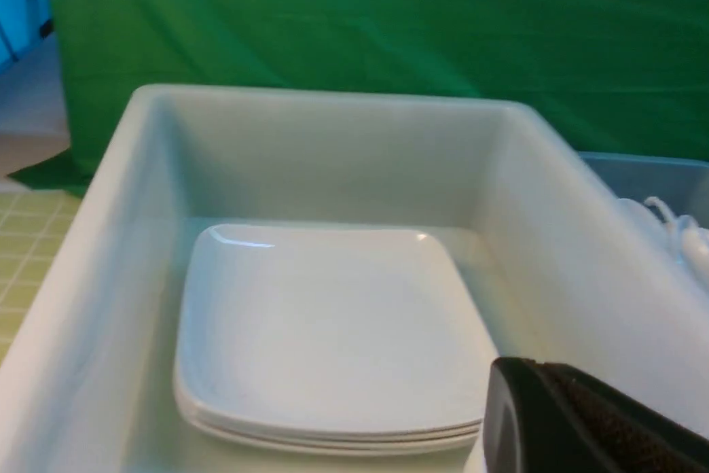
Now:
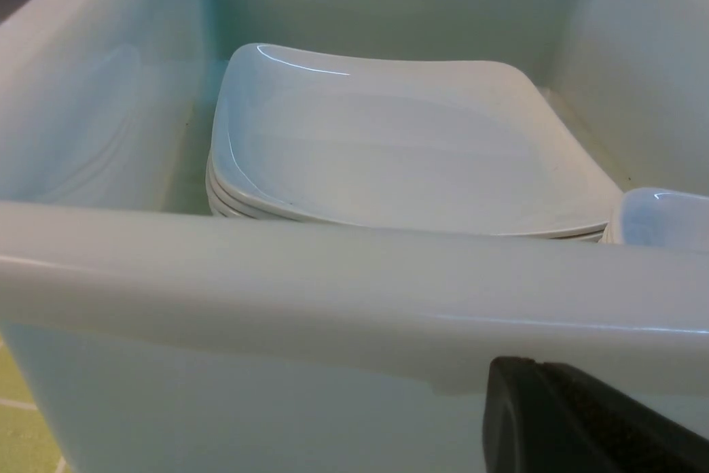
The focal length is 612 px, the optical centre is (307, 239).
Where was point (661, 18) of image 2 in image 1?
[546, 205]
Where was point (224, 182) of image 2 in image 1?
[185, 393]
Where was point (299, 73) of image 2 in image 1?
[253, 252]
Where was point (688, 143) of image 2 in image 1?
[567, 318]
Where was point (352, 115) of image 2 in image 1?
[295, 294]
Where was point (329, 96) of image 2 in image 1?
[276, 275]
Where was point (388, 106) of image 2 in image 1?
[326, 282]
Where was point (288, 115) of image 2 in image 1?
[241, 299]
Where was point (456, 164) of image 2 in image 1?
[379, 342]
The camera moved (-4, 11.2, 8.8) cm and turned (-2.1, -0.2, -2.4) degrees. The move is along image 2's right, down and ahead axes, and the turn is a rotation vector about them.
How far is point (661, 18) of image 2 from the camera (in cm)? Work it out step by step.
Match in image 1: (546, 205)
Lens distortion: small
Without the rotation = (546, 205) rotated by (2.1, 0.2, 2.4) degrees = (551, 193)
Disparity in y = 193 − 18 = 175 px
Pixels from centre = 193 − 239 = -46 px
Depth = (focal length × move down − pixels from centre × move ahead) ÷ disparity = (612 × 11.2 − (-46) × 8.8) ÷ 175 = (6854.4 − (-404.8)) ÷ 175 = 7259.2 ÷ 175 = 41.5 cm
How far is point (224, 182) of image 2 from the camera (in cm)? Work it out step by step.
Match in image 1: (185, 393)
Lens distortion: small
Without the rotation = (185, 393) rotated by (2.1, 0.2, 2.4) degrees = (182, 364)
Disparity in y = 364 − 182 = 182 px
Pixels from centre = 364 − 239 = 125 px
Depth = (focal length × move down − pixels from centre × move ahead) ÷ disparity = (612 × 11.2 − 125 × 8.8) ÷ 182 = (6854.4 − 1100) ÷ 182 = 5754.4 ÷ 182 = 31.6 cm
